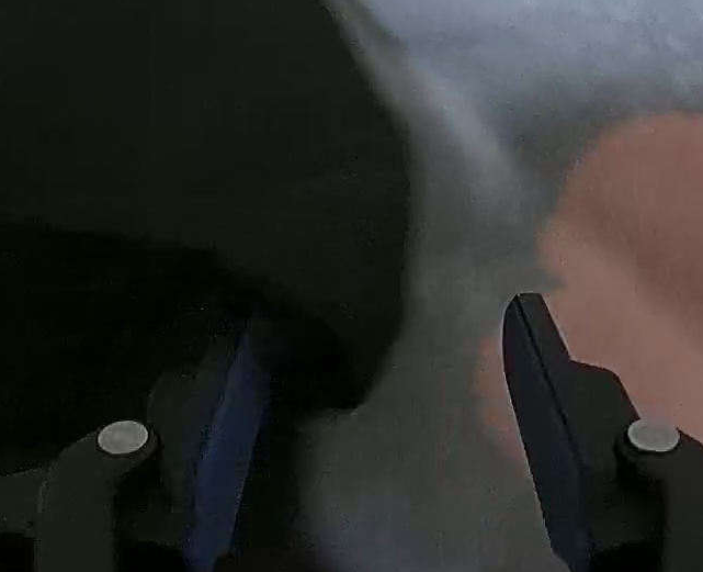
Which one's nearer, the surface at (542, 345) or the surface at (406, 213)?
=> the surface at (542, 345)
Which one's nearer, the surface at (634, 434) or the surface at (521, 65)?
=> the surface at (634, 434)
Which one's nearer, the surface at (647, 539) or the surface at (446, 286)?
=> the surface at (647, 539)
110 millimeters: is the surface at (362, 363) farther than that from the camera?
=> yes
